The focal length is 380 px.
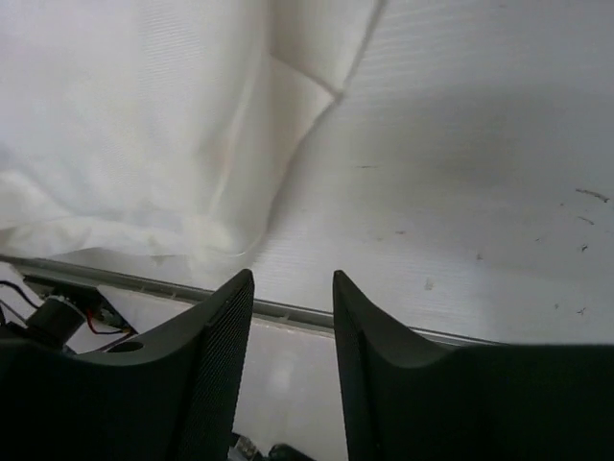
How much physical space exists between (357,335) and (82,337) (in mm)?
743

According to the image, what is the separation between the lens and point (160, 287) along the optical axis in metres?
0.444

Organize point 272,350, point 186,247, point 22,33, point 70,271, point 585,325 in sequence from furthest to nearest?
1. point 70,271
2. point 272,350
3. point 186,247
4. point 585,325
5. point 22,33

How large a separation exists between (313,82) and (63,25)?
13.6 cm

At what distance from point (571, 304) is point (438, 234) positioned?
0.094 metres

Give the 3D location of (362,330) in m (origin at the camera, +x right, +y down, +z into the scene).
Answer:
(0.013, 0.022, 0.087)

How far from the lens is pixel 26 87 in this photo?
0.759 ft

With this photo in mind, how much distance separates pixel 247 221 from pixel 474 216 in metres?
0.161

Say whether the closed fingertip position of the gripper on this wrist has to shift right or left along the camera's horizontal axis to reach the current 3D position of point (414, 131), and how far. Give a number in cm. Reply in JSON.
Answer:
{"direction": "right", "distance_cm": 6.1}

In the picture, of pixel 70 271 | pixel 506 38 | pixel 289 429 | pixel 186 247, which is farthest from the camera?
pixel 289 429

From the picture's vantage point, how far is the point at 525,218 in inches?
7.93

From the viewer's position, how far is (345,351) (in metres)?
0.098

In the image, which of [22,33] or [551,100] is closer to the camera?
[551,100]

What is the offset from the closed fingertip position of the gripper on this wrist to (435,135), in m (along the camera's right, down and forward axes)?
(0.070, -0.067, 0.038)

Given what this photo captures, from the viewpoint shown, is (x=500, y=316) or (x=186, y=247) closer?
(x=500, y=316)

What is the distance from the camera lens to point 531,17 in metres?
0.141

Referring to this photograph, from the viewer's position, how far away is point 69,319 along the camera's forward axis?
539 millimetres

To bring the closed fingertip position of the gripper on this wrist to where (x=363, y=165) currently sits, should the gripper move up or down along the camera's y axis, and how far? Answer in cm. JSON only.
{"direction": "up", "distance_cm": 5.7}

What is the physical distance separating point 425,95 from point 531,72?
0.043 metres

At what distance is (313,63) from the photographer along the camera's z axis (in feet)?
0.603

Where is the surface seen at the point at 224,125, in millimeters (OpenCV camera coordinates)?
(-51, -68, 230)

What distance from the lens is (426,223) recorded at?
0.751 feet

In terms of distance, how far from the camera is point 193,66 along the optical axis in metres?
0.201

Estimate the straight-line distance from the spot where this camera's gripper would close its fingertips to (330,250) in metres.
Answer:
0.133

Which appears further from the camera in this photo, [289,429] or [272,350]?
[289,429]

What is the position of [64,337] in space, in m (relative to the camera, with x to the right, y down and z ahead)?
(-0.348, 0.145, 0.533)
